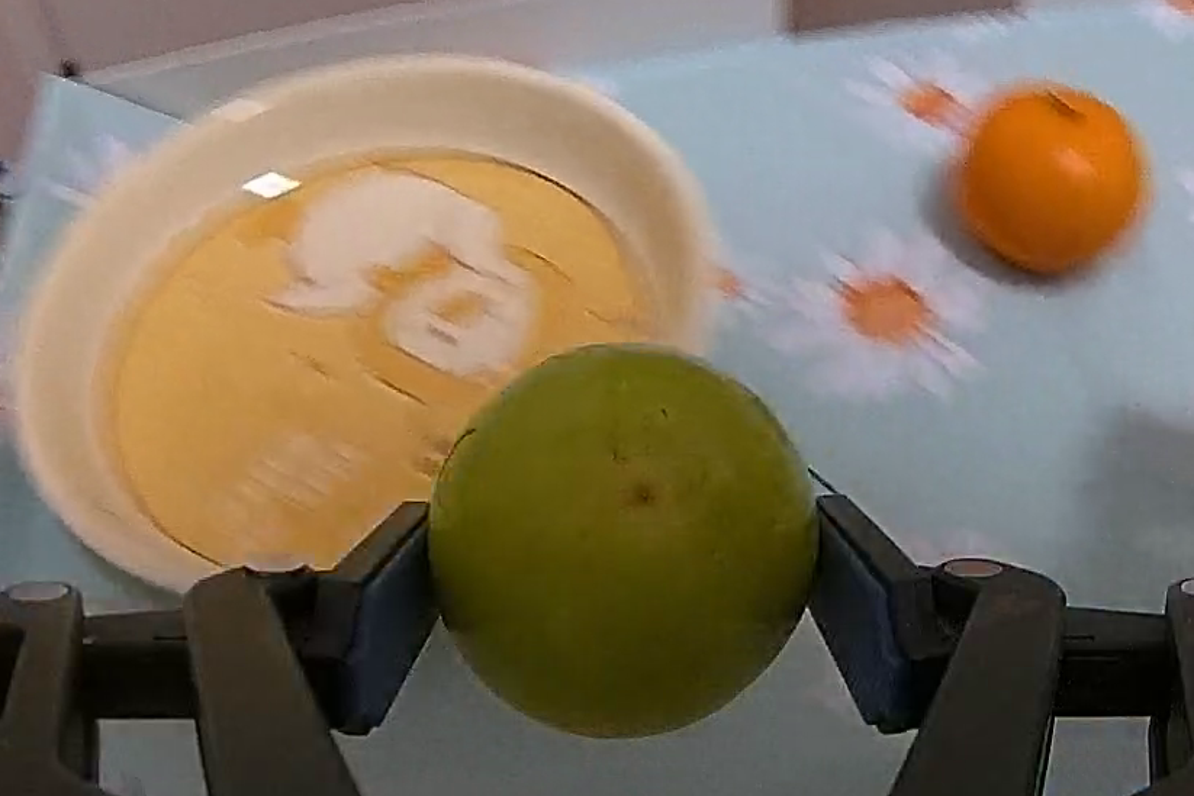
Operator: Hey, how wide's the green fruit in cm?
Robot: 4.8 centimeters
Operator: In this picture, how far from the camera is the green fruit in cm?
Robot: 11.7 centimeters
